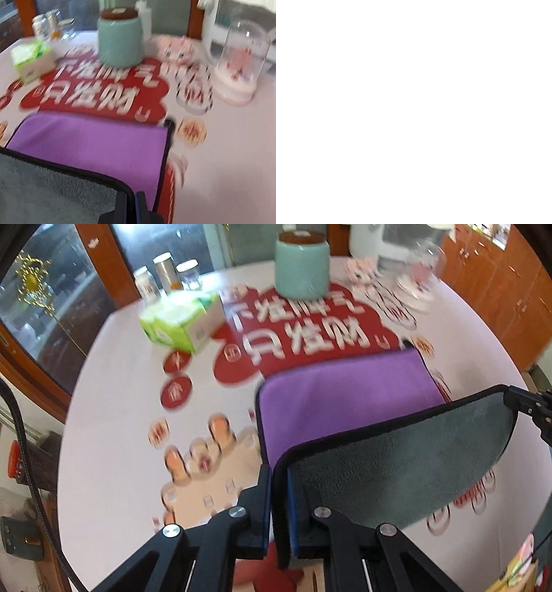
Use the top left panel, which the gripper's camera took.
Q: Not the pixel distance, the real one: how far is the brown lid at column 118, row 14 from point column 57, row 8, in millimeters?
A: 436 millimeters
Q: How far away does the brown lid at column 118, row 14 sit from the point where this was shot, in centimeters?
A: 37.4 centimeters
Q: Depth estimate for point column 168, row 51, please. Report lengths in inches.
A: 16.2 inches
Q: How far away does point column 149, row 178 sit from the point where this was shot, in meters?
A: 0.252 meters
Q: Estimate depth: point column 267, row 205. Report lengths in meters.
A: 0.218 meters
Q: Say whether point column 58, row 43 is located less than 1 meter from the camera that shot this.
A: Yep
